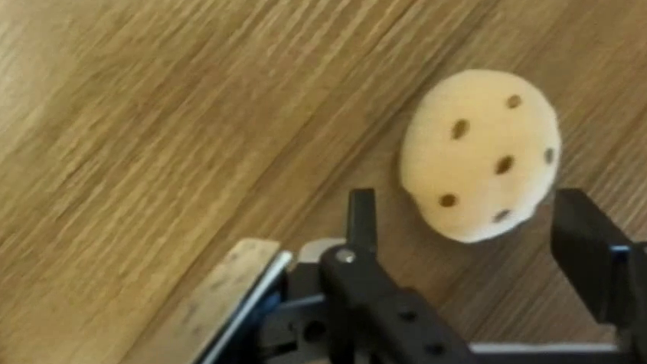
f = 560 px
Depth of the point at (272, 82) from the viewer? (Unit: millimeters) I'd say 177 millimeters.
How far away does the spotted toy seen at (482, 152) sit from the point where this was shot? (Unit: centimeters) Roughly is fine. I'd say 16 centimeters.
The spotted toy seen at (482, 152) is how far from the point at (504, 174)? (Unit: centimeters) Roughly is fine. I'd say 1 centimeter.
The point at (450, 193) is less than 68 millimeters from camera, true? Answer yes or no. no
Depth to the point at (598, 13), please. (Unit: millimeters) 186 millimeters from the camera.
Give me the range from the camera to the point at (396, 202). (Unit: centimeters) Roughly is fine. It's roughly 19 centimeters from the lens.
